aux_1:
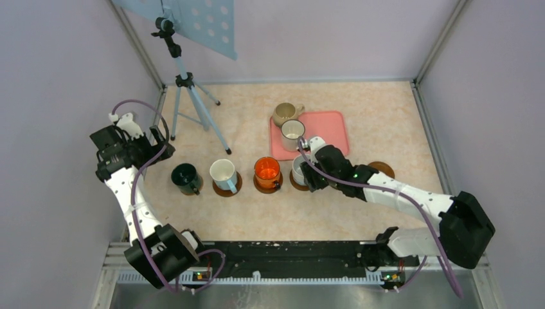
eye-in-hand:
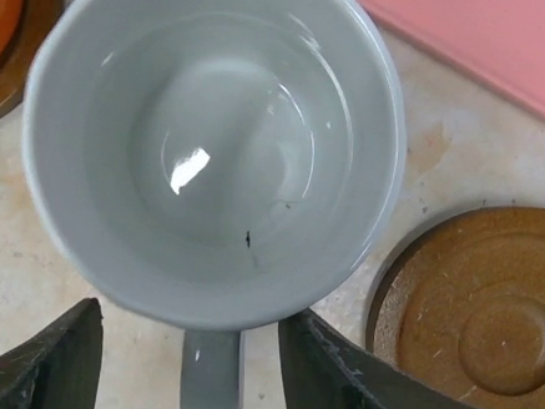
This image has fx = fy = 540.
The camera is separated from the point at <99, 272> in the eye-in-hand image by 11.5 cm.
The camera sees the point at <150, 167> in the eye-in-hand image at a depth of 14.5 cm.
